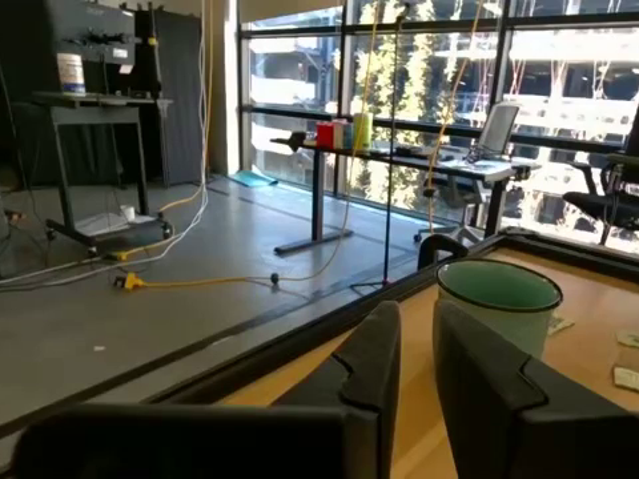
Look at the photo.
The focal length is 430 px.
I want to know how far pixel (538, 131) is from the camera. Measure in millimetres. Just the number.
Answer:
2886
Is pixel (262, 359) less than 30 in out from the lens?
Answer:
yep
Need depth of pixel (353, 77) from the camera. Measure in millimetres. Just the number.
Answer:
3904
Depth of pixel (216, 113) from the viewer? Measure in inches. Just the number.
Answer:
193.0
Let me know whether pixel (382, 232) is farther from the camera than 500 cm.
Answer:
nope
